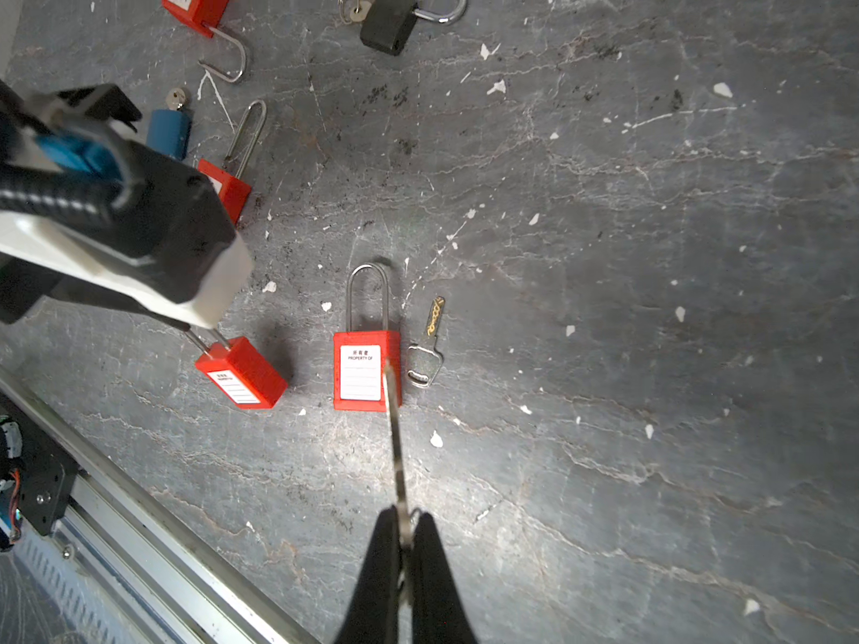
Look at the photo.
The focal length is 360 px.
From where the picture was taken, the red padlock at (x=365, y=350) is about 0.218 m away.
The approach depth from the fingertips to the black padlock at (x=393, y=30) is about 0.227 m.
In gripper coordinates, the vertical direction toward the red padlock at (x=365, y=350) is down.
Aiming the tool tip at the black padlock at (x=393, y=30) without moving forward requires 0.004 m to the left and 0.140 m up.
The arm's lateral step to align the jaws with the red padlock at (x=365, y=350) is 0.022 m to the left.
